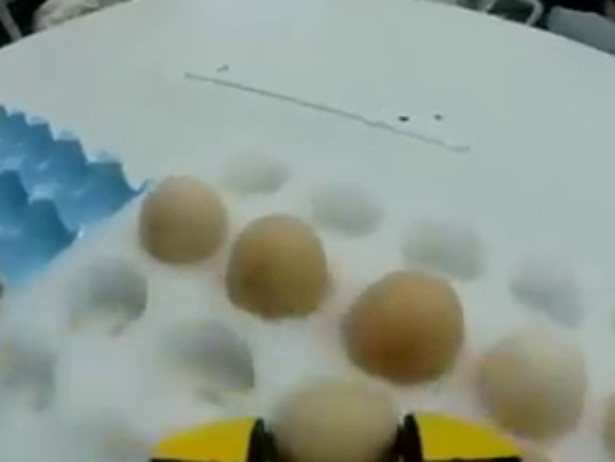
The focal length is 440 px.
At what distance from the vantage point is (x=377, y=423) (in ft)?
0.33

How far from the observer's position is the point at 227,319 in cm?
15.8

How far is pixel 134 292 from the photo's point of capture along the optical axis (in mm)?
165

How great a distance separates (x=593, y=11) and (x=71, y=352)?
7.572 feet

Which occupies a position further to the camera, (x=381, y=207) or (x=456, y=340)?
(x=381, y=207)

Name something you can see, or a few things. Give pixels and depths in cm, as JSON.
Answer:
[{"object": "white tray", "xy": [352, 211], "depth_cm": 21.1}, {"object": "tan egg", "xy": [335, 429], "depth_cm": 10.0}, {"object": "blue egg tray", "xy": [50, 190], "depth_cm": 20.8}]

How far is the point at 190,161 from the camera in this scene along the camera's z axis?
0.965ft

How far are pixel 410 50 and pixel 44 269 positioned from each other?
0.47m

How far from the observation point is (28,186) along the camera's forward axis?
221mm

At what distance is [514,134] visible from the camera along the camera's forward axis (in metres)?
0.34

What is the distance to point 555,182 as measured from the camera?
0.29 metres

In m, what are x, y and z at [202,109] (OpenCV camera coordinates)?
(-0.091, -0.104, 0.358)

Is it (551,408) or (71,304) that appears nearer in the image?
(551,408)

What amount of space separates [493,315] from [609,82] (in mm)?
561

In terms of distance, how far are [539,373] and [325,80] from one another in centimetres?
35.5

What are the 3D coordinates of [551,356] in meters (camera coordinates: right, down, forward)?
(0.081, 0.043, 0.125)

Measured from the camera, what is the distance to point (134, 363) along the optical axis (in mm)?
141

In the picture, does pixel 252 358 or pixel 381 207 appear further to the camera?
pixel 381 207
